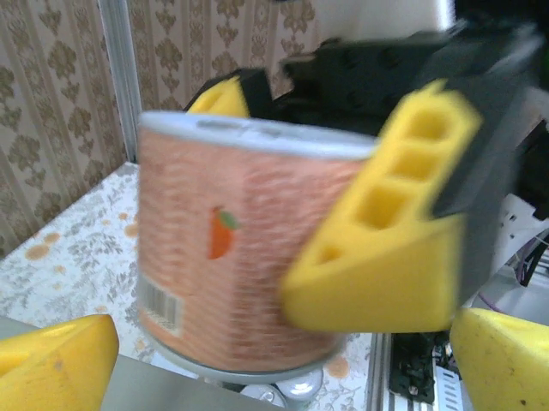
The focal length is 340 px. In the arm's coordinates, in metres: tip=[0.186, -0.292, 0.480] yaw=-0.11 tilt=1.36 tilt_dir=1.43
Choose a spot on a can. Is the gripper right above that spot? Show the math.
Can: pixel (224, 248)
Going straight down, the gripper lands at: (283, 328)
Offset right in the image ≈ -0.016 m
Offset up in the image ≈ 0.001 m
Image right, in the arm's axes = (cos(yaw), sin(yaw)) = (cos(-0.11), sin(-0.11)) = (0.994, -0.110)
Image up, in the arm's axes = (-sin(yaw), cos(yaw)) = (0.110, 0.994)
Move = offset right * image right + offset up * image up = -0.016 * (0.994, -0.110) + 0.001 * (0.110, 0.994) = (-0.016, 0.003) m
Target = tip + move = (0.186, -0.292) + (-0.016, 0.003) = (0.170, -0.289) m
Length of the move = sqrt((-0.016)^2 + 0.003^2) = 0.016 m
Lined up (within 0.02 m)? 0.016 < 0.02, so yes
